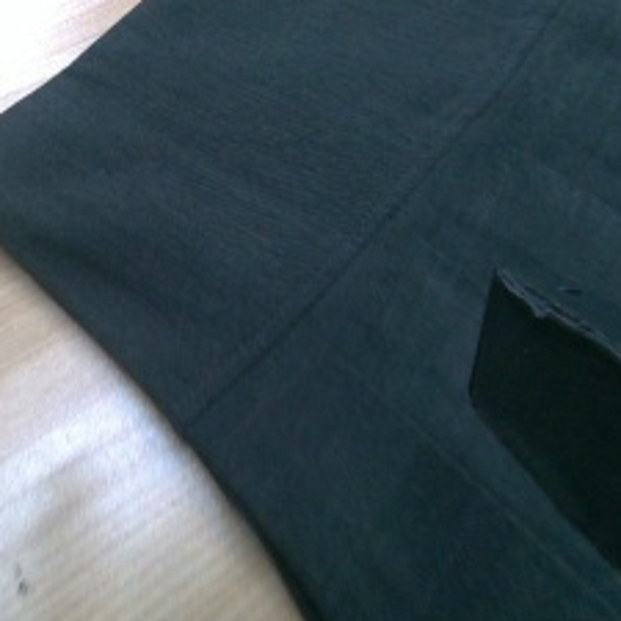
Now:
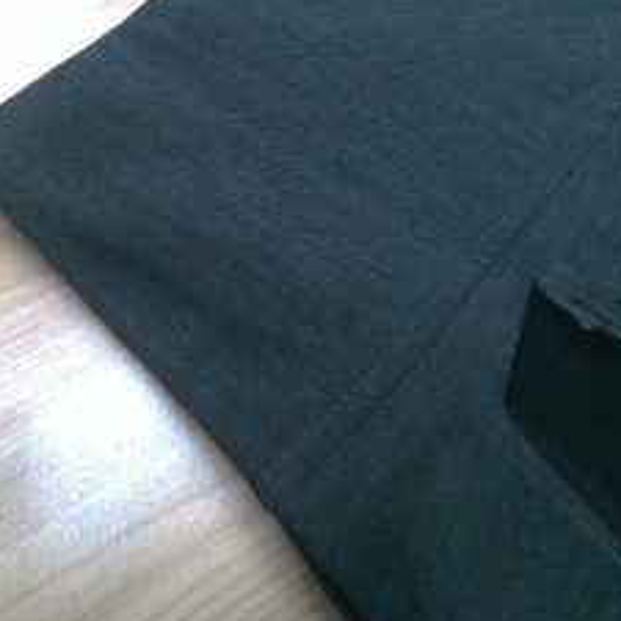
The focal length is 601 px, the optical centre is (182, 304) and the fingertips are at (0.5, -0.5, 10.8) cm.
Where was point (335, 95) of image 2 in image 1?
[244, 115]
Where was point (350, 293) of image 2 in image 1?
[248, 270]
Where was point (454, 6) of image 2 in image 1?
[344, 38]
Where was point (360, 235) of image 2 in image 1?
[260, 225]
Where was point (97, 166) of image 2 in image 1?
[48, 180]
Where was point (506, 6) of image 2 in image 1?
[387, 36]
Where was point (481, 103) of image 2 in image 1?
[363, 115]
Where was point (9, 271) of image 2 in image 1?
out of view
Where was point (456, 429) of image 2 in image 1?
[329, 370]
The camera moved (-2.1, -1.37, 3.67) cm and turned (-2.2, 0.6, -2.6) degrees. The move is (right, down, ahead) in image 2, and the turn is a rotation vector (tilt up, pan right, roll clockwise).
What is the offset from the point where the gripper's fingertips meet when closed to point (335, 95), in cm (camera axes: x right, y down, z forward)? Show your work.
Same point in image 1: (244, 115)
Lens distortion: small
Without the rotation = (244, 115) rotated by (2.2, -0.6, 2.6) degrees = (248, 92)
Parallax in x = 248 - 335 = -87 px
Pixels from centre = 248 - 182 = 66 px
Depth = (focal length × move right - pixels from centre × move ahead) / parallax = (601 × (-2.1) - 66 × 3.67) / (-87) = (-1262.1 - 242.22) / (-87) = -1504.32 / (-87) = 17.3 cm
Right of the camera = (x - centre x) × depth / focal length = (335 - 182) × 17.3 / 601 = 4.4 cm
Down from the camera = (y - centre y) × depth / focal length = (95 - 304) × 17.3 / 601 = -6.0 cm
From the fingertips = (right, down, depth) - fingertips = (4.4, -6.0, 17.3) - (0.5, -0.5, 10.8) = (3.9, -5.5, 6.5) cm
Is that point where the fingertips would close? no
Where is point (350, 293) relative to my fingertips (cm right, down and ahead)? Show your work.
Same point in image 1: (248, 270)
Lens distortion: small
Without the rotation = (248, 270) rotated by (2.2, -0.6, 2.6) degrees = (244, 250)
Parallax in x = 244 - 350 = -106 px
Pixels from centre = 244 - 182 = 62 px
Depth = (focal length × move right - pixels from centre × move ahead) / parallax = (601 × (-2.1) - 62 × 3.67) / (-106) = (-1262.1 - 227.54) / (-106) = -1489.64 / (-106) = 14.1 cm
Right of the camera = (x - centre x) × depth / focal length = (350 - 182) × 14.1 / 601 = 3.9 cm
Down from the camera = (y - centre y) × depth / focal length = (293 - 304) × 14.1 / 601 = -0.3 cm
From the fingertips = (right, down, depth) - fingertips = (3.9, -0.3, 14.1) - (0.5, -0.5, 10.8) = (3.4, 0.2, 3.3) cm
Is that point where the fingertips would close? no
